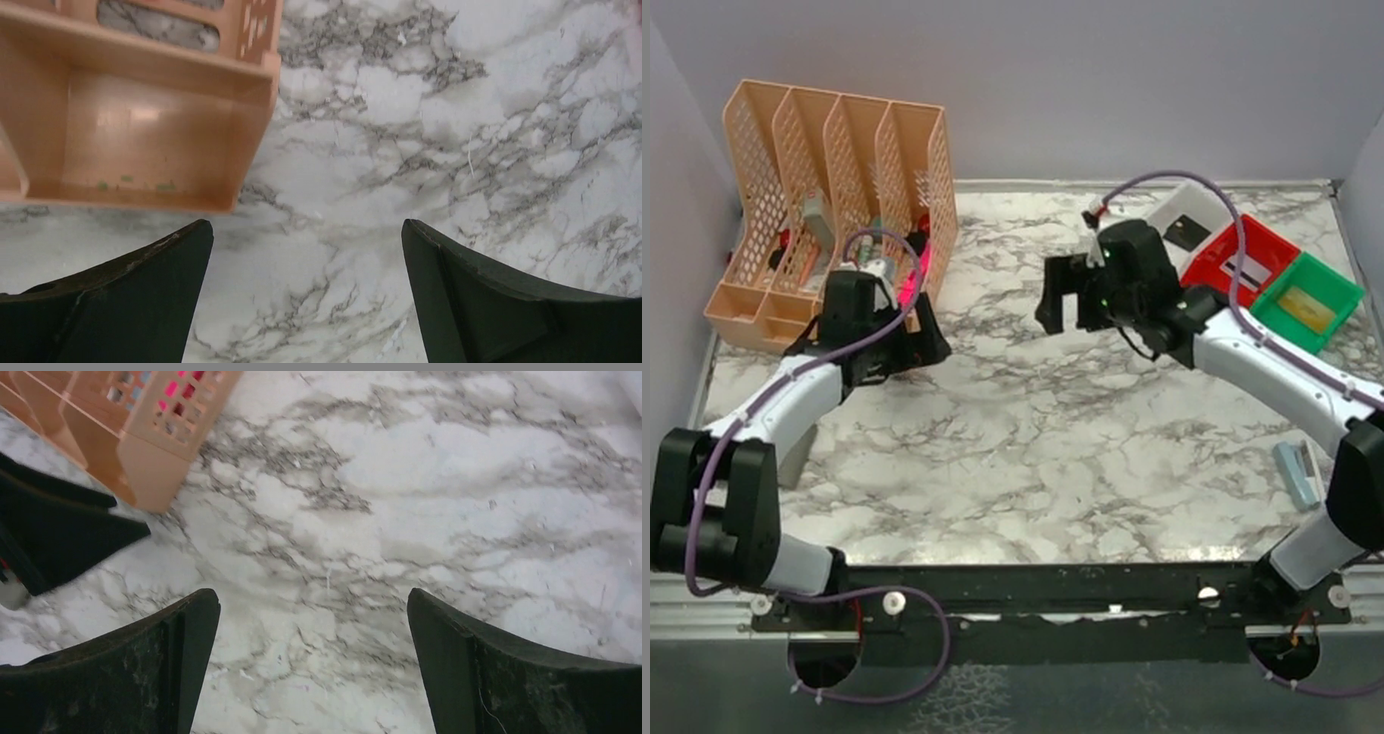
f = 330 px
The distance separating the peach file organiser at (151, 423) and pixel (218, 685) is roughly 267 mm.
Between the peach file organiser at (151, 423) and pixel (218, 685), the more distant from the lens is pixel (218, 685).
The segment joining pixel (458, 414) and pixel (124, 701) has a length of 316 mm.
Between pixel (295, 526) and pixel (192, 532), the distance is 120 mm.
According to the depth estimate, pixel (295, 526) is 329 mm from the camera.
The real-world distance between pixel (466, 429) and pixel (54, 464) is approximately 494 mm.
